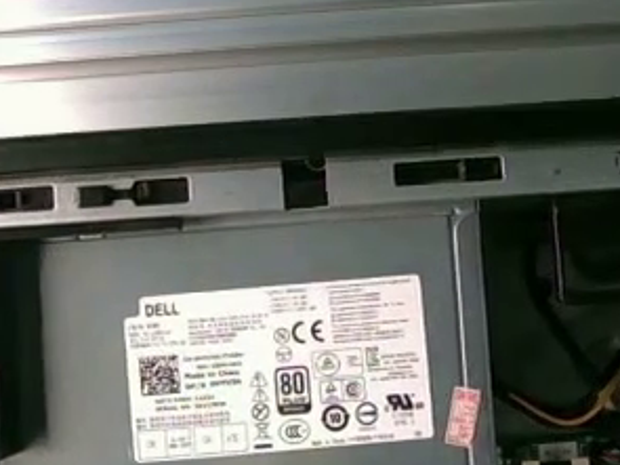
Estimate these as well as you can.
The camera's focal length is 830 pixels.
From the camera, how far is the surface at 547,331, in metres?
Roughly 0.360 metres.
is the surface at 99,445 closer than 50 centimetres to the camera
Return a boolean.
True
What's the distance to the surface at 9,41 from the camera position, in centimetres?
Roughly 38.5 centimetres.
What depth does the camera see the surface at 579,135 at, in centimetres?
Roughly 20.5 centimetres.
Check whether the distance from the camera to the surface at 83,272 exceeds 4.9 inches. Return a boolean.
True
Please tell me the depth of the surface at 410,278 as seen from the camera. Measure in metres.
Roughly 0.213 metres.
